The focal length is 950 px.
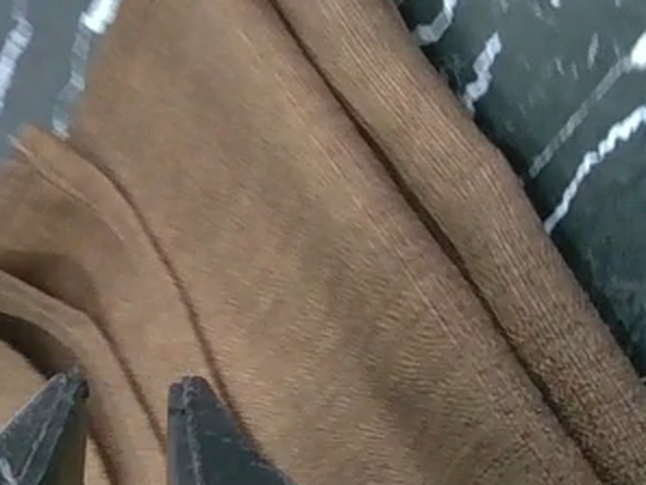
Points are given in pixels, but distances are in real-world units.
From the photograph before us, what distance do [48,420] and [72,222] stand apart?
0.137 meters

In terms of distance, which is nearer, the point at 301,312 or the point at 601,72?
the point at 601,72

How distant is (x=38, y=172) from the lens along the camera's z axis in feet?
0.805

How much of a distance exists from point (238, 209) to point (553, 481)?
0.090 m

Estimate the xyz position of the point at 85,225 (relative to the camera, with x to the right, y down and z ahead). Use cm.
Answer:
(-6.3, -0.5, 24.3)

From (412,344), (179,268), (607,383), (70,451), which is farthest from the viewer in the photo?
(179,268)

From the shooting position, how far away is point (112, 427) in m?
0.231

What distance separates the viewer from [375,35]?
0.606 ft

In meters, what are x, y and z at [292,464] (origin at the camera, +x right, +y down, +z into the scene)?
(-0.007, 0.046, 0.197)

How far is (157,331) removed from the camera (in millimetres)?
228

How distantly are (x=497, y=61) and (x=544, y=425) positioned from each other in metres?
0.066

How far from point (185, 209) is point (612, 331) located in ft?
0.334

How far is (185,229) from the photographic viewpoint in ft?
0.733

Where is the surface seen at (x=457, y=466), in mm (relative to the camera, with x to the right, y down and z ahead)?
(23, 39, 169)

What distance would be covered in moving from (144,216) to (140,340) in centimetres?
3.1

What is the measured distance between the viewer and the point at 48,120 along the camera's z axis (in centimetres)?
27.3

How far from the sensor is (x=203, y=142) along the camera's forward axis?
216 mm

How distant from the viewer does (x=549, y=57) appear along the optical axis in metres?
0.173

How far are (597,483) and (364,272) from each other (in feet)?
0.181

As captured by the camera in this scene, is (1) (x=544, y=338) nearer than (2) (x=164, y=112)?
Yes

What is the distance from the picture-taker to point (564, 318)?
0.160 m

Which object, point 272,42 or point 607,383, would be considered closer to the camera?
point 607,383

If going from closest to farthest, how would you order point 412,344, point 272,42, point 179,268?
1. point 412,344
2. point 272,42
3. point 179,268
